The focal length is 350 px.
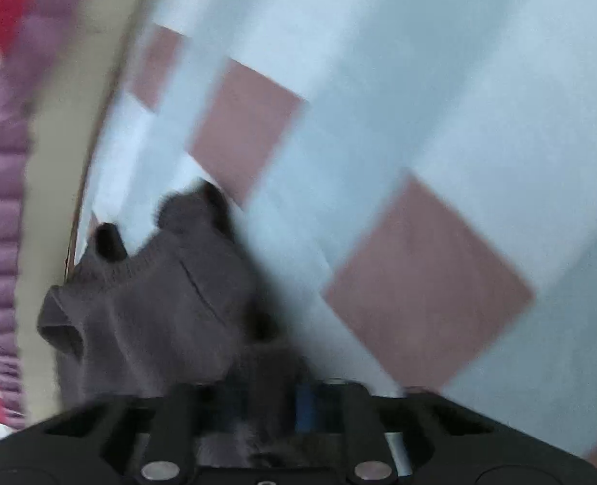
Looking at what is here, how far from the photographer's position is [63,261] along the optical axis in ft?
1.267

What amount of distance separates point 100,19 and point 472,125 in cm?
31.8

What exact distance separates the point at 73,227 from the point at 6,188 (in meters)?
0.108

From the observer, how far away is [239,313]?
15.5 cm

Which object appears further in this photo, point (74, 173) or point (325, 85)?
point (74, 173)

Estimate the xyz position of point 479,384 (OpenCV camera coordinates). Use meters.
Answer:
(0.065, 0.048, 0.109)

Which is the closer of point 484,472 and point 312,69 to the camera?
point 484,472

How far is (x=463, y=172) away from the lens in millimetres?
113

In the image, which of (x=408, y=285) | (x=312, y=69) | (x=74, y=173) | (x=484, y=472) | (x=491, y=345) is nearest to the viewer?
(x=484, y=472)

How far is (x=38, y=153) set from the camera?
0.933ft

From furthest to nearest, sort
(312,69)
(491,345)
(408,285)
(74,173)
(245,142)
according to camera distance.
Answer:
(74,173), (245,142), (312,69), (408,285), (491,345)

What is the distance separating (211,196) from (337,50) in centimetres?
10.0

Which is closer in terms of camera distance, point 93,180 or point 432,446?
point 432,446

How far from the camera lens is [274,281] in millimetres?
164

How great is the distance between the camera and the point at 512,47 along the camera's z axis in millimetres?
95

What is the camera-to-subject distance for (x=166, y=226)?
0.190m

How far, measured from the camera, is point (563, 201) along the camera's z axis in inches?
3.56

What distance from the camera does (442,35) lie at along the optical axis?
0.112 meters

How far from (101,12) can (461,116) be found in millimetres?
312

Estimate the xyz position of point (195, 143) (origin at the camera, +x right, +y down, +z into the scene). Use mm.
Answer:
(-62, -62, 209)

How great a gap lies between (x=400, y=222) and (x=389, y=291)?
2.6 cm

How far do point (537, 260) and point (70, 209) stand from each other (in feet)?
1.398

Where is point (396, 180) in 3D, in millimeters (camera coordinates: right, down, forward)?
(36, -24, 129)
